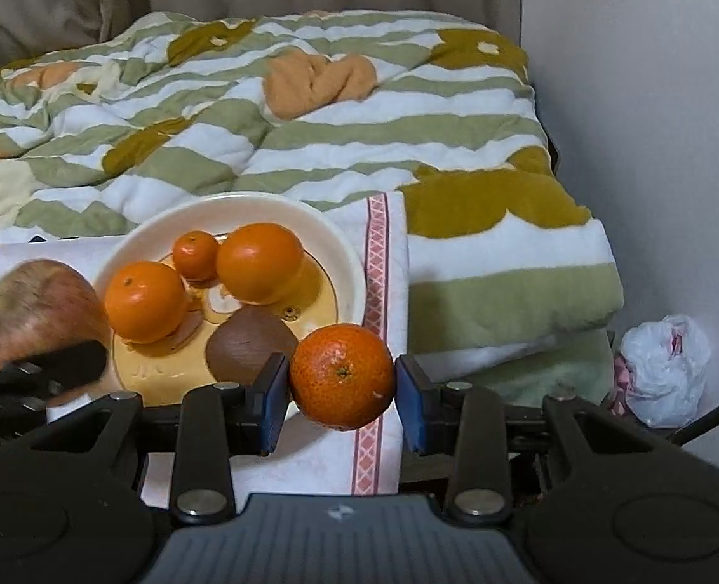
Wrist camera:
### The small orange at pixel [194, 254] or the green-striped blanket at pixel [230, 117], which one's closer?
small orange

### Is the mandarin at pixel [342, 375] or the large orange at pixel [260, 264] the nearer one?
mandarin

### What's the range from the camera to the middle-sized orange at pixel [145, 299] in millimetres?
280

### which is nearer, the spot at pixel [390, 86] or the brown kiwi at pixel [250, 339]
brown kiwi at pixel [250, 339]

